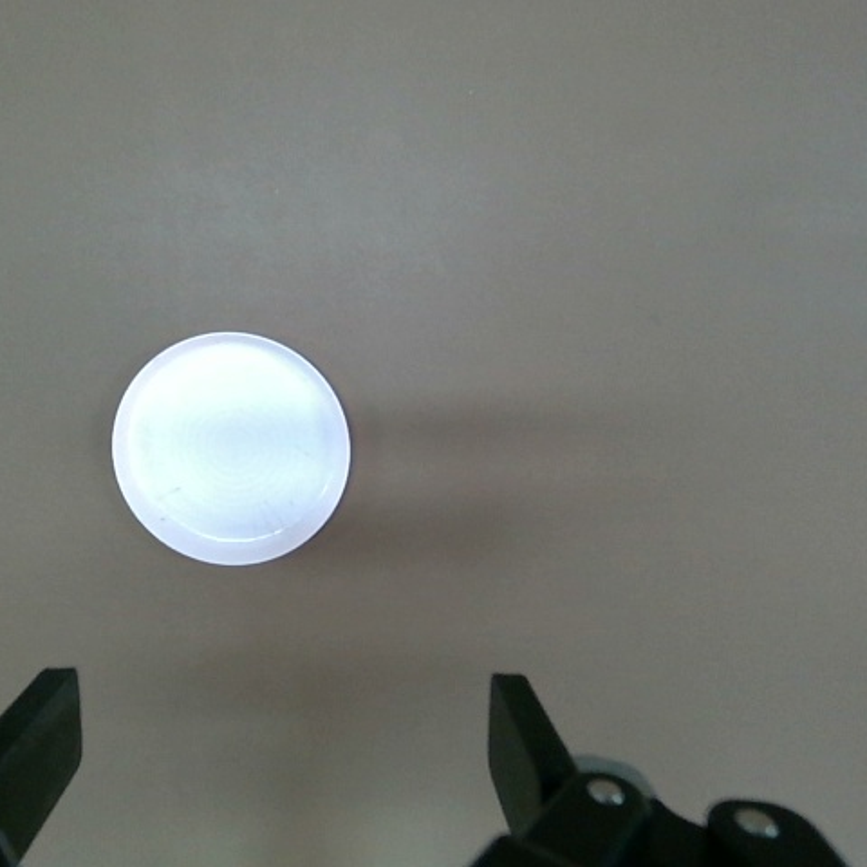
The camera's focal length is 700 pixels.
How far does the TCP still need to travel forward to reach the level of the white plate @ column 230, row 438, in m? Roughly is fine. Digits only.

0.40

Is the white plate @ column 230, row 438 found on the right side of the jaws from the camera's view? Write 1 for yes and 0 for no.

0

